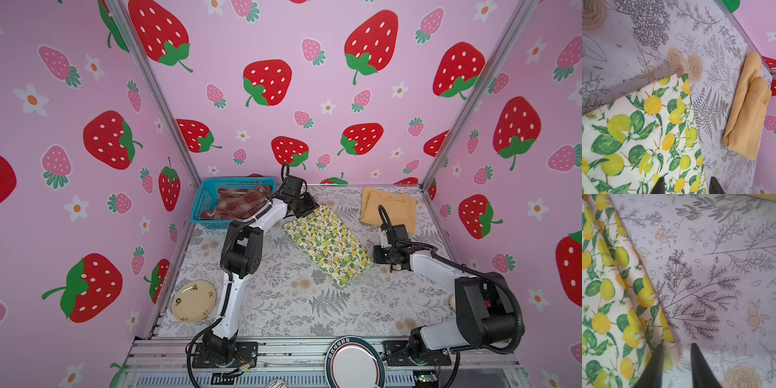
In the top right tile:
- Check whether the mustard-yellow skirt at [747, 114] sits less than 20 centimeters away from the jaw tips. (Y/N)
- N
